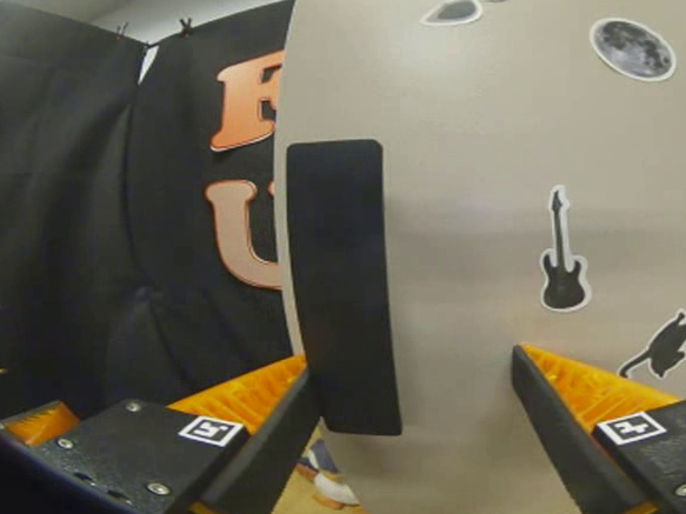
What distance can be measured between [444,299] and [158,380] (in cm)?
94.5

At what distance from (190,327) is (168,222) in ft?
0.887

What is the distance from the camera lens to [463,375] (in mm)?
148

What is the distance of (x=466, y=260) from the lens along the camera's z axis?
0.141 meters

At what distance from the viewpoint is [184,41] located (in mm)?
784

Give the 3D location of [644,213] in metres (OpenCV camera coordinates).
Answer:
(0.124, -0.017, 0.118)

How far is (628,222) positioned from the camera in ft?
0.396

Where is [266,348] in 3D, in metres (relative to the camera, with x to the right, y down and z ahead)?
(-0.181, 0.240, 0.833)

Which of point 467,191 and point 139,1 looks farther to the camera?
point 139,1

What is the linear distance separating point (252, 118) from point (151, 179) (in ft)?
0.991

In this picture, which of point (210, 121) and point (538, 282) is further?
point (210, 121)

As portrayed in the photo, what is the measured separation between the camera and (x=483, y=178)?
0.135 meters

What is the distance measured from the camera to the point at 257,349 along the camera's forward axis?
0.834 m

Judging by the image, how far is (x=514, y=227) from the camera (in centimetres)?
13.5

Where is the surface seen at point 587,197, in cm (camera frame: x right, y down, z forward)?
(9.7, -2.5, 12.5)

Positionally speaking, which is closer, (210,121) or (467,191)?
(467,191)

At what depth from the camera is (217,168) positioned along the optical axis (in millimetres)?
815

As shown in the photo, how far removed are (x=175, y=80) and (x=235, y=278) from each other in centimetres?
57.8

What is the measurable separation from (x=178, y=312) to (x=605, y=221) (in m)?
0.853

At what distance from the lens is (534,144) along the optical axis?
0.128 m

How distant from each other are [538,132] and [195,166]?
2.718ft
